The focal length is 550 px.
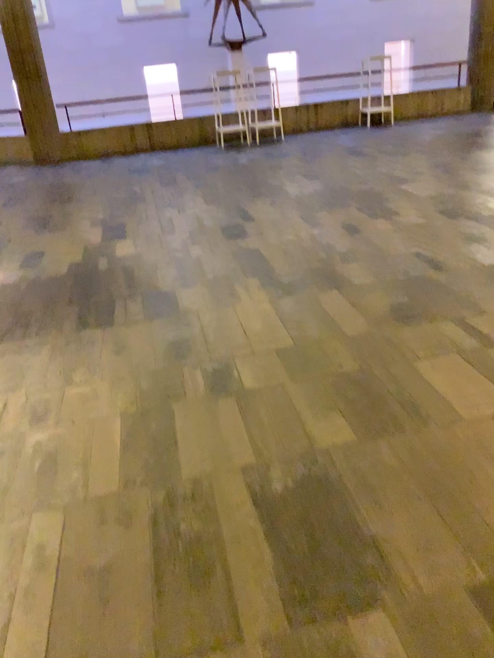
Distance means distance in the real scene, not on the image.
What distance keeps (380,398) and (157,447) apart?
0.87m

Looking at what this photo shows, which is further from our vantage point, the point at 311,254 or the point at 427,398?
the point at 311,254

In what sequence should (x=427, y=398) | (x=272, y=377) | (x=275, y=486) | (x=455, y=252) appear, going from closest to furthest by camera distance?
1. (x=275, y=486)
2. (x=427, y=398)
3. (x=272, y=377)
4. (x=455, y=252)

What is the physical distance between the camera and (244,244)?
13.5 ft

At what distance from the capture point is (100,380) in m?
2.42

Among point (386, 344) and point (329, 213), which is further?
point (329, 213)

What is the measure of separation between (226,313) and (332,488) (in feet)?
4.81

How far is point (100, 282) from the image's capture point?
354cm

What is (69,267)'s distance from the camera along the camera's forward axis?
3861 mm

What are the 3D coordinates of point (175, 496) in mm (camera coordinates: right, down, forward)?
(-225, 555, 1738)

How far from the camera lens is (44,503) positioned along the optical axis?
174 centimetres

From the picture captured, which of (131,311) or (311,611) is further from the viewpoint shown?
(131,311)

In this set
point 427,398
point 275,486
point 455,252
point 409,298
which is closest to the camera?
point 275,486

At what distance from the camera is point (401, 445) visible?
1841 mm

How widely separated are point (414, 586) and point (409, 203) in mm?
3769

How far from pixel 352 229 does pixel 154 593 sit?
3.29 meters

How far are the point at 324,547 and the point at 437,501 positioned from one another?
38 centimetres

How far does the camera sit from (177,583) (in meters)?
1.41

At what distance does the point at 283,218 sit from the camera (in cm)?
461

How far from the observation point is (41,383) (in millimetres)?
2434

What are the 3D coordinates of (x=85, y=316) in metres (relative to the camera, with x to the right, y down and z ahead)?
(-0.91, -0.03, 3.08)

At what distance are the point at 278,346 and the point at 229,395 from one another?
1.47 ft

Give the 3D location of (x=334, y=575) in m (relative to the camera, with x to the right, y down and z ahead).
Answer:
(0.23, 0.65, 1.40)
